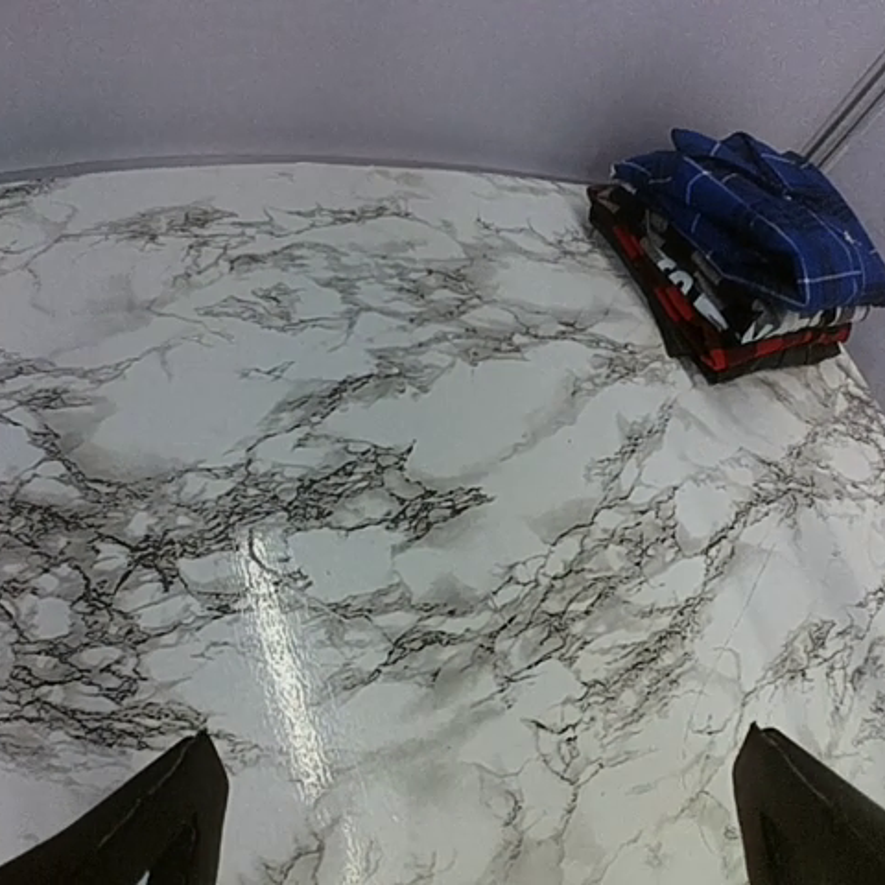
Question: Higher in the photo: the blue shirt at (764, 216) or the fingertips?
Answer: The blue shirt at (764, 216).

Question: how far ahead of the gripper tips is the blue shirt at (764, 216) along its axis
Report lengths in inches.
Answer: 15.0 inches.

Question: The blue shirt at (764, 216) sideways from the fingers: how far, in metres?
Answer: Right 0.213 metres.

